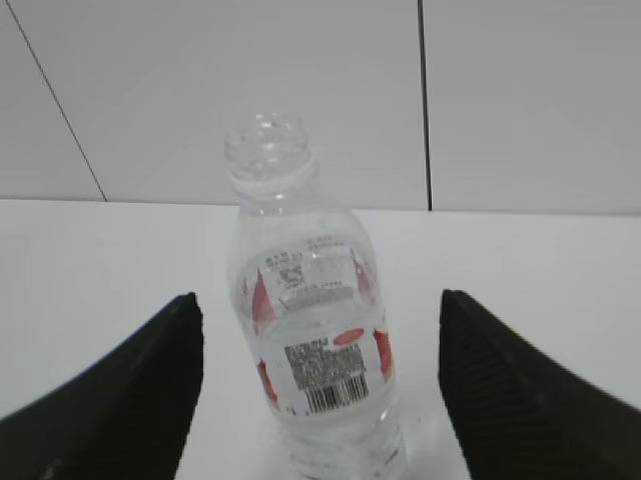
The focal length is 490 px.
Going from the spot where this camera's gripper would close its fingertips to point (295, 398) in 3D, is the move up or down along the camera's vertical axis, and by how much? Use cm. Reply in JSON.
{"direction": "down", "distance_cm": 4.5}

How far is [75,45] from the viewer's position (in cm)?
46.4

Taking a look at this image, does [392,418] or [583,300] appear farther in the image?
[583,300]

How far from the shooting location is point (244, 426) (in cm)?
31.9

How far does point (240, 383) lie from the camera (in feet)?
1.14

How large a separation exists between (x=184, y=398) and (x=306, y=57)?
35.0 cm

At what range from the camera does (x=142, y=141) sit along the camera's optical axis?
0.52m

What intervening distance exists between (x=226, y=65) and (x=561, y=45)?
26.8 centimetres

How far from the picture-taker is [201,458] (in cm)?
30.7

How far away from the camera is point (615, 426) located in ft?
0.22

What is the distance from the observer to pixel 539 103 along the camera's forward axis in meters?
0.38

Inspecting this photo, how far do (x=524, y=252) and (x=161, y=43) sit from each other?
1.181ft

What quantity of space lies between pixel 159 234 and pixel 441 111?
1.008 feet

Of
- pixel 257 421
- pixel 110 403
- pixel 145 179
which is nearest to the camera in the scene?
pixel 110 403

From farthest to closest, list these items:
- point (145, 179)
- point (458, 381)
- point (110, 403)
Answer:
point (145, 179)
point (458, 381)
point (110, 403)

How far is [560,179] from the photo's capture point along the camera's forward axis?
16.46 inches

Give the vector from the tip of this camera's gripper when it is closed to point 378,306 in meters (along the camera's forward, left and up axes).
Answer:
(0.075, -0.023, -0.008)

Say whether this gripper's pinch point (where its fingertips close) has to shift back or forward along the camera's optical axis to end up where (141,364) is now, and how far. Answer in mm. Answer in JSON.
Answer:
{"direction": "back", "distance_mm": 35}

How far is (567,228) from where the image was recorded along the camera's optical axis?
420 millimetres

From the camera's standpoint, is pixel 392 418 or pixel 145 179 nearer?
pixel 392 418

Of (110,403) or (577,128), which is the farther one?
(577,128)

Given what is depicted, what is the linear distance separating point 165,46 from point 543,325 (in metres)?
0.38

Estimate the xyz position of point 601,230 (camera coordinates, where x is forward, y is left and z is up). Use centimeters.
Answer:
(41.1, -23.1, -0.7)

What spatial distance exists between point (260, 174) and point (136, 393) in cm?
9.3

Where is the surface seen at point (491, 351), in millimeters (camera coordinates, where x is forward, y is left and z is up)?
(89, -30, -23)

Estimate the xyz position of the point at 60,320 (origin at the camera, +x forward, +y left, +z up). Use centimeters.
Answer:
(43.5, 23.0, -8.7)

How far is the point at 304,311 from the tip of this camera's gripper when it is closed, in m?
0.06
